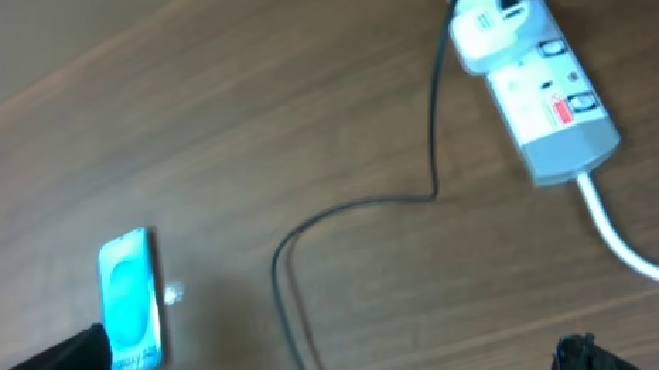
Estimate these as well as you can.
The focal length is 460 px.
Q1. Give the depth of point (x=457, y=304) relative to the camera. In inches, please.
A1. about 14.0 inches

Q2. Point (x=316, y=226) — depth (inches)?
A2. about 16.7 inches

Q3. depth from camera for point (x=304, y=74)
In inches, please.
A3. about 19.2 inches

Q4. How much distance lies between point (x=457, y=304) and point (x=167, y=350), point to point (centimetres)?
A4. about 27.8 centimetres

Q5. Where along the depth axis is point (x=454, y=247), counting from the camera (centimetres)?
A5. about 37.2 centimetres

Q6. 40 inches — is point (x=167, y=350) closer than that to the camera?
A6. yes

